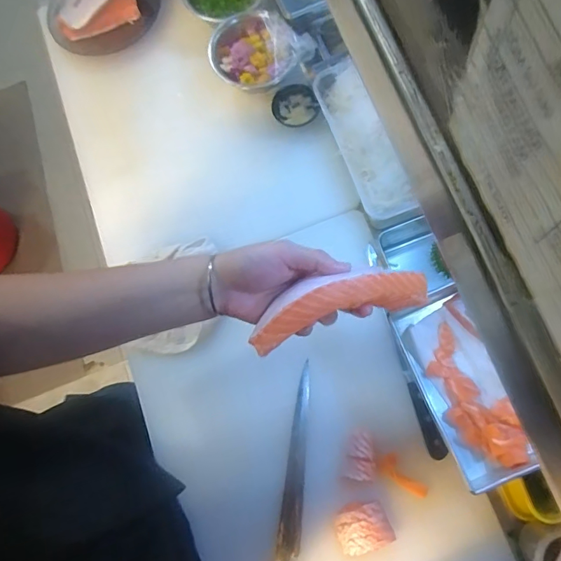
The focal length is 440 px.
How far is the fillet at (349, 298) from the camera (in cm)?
42.2
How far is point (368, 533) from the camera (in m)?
0.543
